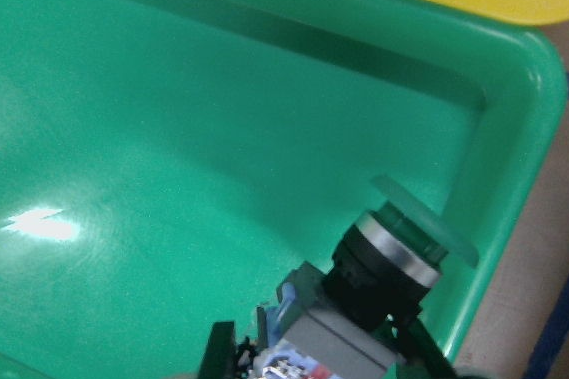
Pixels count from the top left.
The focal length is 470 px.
Q: From the tips of the fingers, how far forward along the approach axis is the green tray near (184, 107)? Use centimetres. Return JSON.
A: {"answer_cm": 6.3}
Q: In the wrist camera image, what side-to-side and up-down translation aligns the tool tip with the green tray near (184, 107)? Use centimetres. Return JSON. Count right and down as positive.
A: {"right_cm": -5.6, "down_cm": -8.3}
